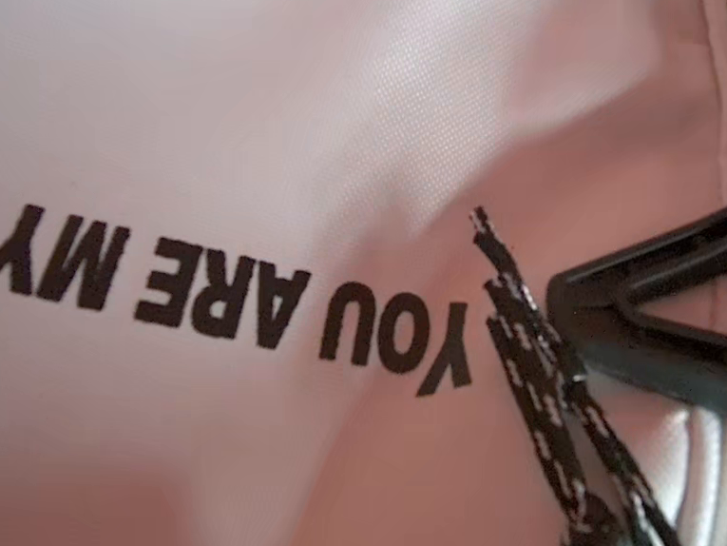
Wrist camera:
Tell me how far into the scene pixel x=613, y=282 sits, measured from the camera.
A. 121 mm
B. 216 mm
A
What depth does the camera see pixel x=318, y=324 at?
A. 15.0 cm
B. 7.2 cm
A
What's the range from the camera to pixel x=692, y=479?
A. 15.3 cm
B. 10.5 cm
B
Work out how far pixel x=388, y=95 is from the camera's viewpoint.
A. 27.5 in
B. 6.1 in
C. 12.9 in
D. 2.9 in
B
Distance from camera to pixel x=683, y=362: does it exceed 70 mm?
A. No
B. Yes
B
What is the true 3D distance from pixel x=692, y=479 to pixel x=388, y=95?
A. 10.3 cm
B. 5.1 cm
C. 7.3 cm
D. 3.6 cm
A
